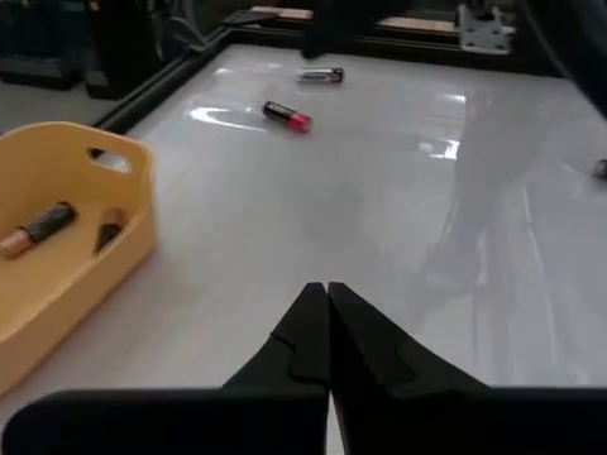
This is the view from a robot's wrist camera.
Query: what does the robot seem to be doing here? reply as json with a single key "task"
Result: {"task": "picking up batteries from the table and putting them in the bin"}
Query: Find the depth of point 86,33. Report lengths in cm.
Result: 209.4 centimeters.
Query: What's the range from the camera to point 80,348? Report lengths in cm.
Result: 19.7 centimeters.
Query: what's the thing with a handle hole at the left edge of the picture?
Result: it's an open plastic bin or tray.
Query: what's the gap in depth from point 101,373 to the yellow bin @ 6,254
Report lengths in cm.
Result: 4.4 centimeters.
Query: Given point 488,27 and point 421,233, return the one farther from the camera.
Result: Point 488,27.
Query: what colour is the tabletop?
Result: white or light grey
